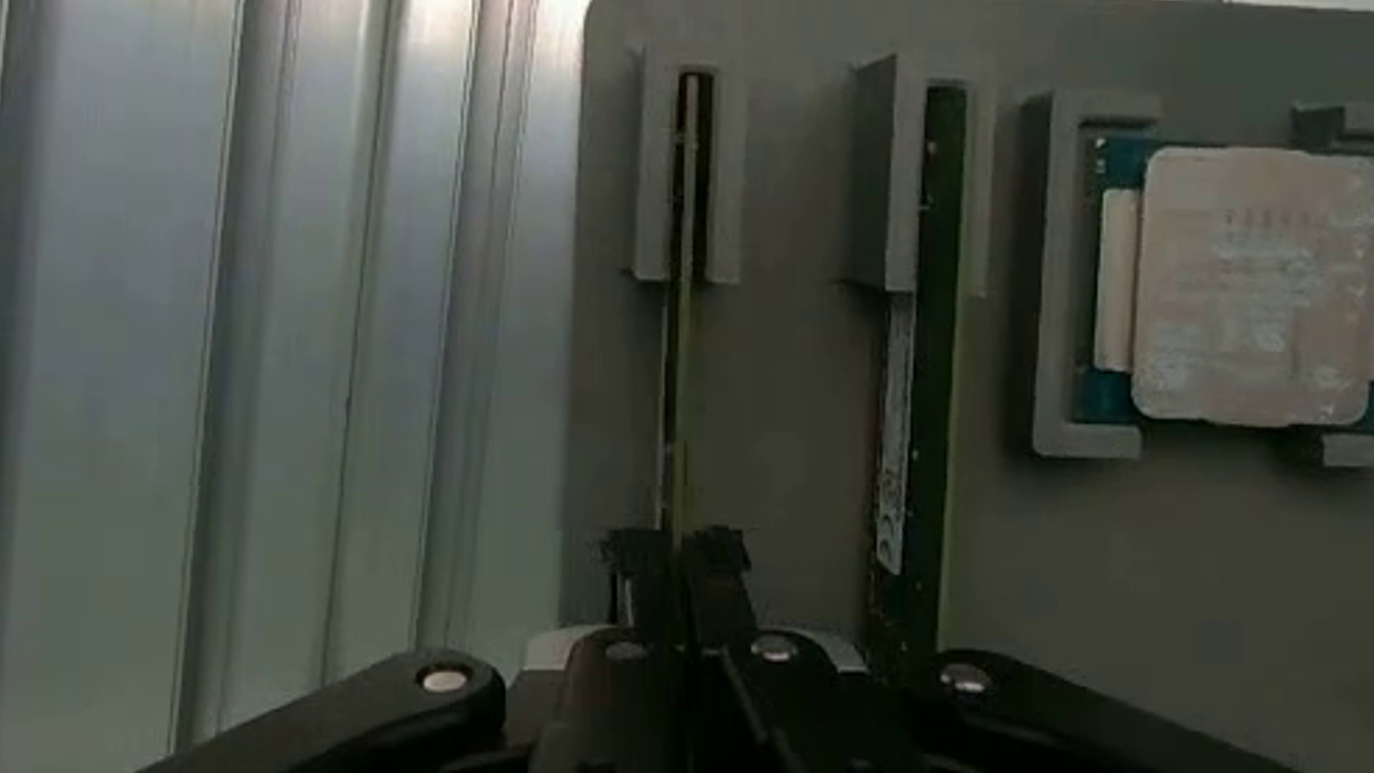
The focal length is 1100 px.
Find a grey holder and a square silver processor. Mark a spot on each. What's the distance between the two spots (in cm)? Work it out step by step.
Grey holder: at (786, 389), depth: about 18.2 cm
Square silver processor: at (1246, 286), depth: about 17.0 cm
Gap in the image plane: about 7.2 cm
Depth gap = 18.2 - 17.0 = 1.2 cm
Distance = sqrt(gap in the image plane^2 + depth gap^2) = sqrt(7.2^2 + 1.2^2) = 7.3 cm
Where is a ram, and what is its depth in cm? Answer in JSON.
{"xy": [688, 358], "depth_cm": 17.4}
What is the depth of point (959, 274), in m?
0.156
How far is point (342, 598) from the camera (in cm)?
18.7
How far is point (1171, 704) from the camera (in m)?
0.184
